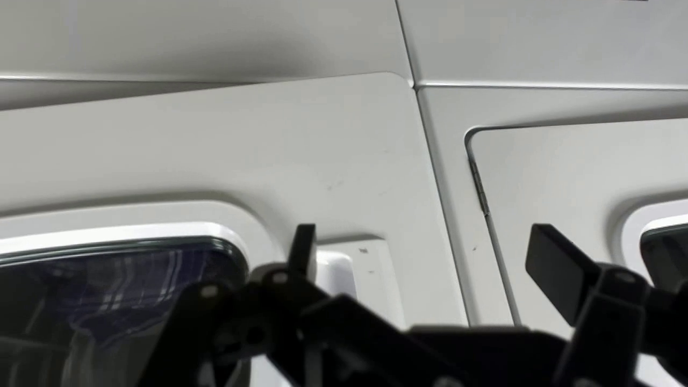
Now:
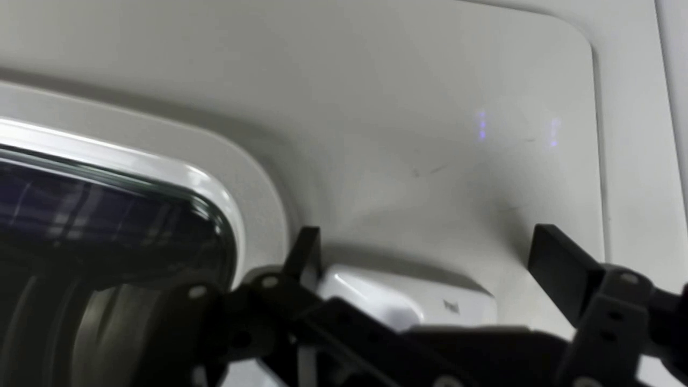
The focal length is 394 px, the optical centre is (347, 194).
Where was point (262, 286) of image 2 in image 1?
on the gripper
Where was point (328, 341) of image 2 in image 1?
on the gripper
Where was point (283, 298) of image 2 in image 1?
on the gripper
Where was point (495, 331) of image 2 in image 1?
on the gripper
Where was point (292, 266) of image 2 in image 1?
on the gripper
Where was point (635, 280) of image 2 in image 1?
on the gripper
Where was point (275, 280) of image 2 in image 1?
on the gripper
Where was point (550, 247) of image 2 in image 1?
on the gripper
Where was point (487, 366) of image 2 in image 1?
on the gripper
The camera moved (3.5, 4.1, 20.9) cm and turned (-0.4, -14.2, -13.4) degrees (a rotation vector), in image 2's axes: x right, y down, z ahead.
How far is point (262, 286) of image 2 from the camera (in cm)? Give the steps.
Same point in image 1: it moves with the camera, so can't triangulate
Depth ≈ 11.2 cm
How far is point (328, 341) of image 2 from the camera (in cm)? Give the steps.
Same point in image 1: it moves with the camera, so can't triangulate
Depth ≈ 8.6 cm
